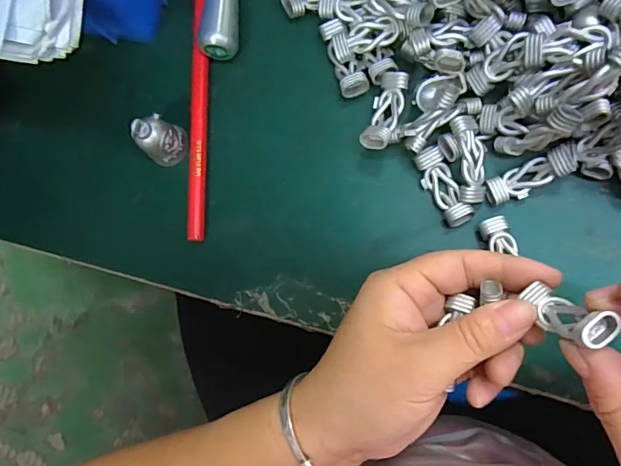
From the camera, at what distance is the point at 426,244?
25.1 cm

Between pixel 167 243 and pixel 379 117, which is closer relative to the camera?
pixel 379 117

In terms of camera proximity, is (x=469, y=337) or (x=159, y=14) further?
(x=159, y=14)

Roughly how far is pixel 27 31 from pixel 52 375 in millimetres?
1203

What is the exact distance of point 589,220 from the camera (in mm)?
233

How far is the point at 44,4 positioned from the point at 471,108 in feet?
0.64

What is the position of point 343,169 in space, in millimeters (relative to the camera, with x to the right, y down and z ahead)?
(20, -36, 266)

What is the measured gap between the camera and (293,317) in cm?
26.4

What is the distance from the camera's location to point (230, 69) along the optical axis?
0.930 ft

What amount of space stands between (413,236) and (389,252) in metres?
0.02

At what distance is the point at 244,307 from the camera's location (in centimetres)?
27.0

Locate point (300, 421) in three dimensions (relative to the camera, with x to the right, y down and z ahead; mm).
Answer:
(-4, 85, 200)

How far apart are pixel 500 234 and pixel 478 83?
3.19 inches

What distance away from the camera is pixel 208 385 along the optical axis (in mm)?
425

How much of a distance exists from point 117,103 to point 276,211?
0.12 metres

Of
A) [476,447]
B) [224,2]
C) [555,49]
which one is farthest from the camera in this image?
[476,447]

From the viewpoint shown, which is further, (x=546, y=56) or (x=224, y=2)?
(x=224, y=2)

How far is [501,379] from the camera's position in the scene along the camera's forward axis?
7.14 inches

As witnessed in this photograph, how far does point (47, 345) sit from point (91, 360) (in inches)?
4.83

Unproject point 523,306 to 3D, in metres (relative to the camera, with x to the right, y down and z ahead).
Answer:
(0.089, 0.031, 0.181)

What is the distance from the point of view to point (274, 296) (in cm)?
26.7

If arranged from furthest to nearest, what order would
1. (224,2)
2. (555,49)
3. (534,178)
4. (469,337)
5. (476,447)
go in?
(476,447), (224,2), (534,178), (555,49), (469,337)

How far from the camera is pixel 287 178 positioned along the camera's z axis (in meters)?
0.27
